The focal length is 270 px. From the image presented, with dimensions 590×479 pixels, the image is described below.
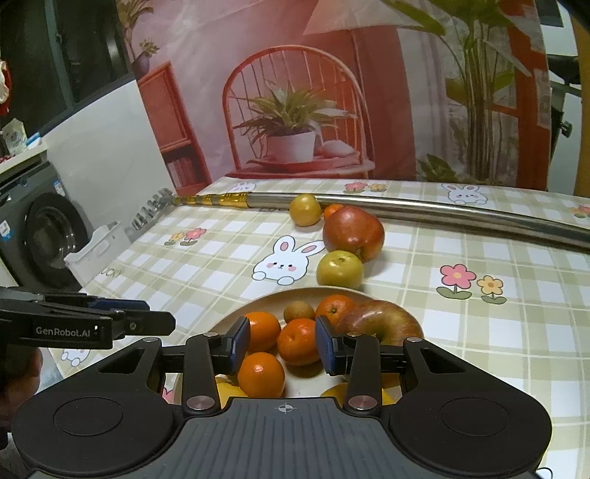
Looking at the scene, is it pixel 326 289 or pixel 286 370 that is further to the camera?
pixel 326 289

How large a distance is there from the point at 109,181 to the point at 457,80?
1562mm

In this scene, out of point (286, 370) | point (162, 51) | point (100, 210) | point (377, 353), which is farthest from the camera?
point (100, 210)

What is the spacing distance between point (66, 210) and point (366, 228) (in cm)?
153.8

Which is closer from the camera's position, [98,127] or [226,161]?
[226,161]

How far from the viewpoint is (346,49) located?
499 millimetres

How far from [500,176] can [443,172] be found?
6.42 inches

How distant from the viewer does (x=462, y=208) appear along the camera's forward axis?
0.298 metres

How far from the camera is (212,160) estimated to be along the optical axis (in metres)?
0.855

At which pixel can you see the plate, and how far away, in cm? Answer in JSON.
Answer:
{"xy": [266, 299], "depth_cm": 26.1}

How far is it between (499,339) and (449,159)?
0.547 metres

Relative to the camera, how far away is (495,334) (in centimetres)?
18.3

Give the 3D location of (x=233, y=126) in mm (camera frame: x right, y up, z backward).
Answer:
(-145, 390, -749)

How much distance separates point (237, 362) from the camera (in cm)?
10.1

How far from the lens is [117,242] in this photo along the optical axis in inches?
44.15

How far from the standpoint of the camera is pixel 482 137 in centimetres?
48.4

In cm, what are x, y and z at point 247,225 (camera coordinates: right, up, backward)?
(-5.7, 5.3, -45.4)

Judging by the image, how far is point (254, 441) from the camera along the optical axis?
0.046 metres
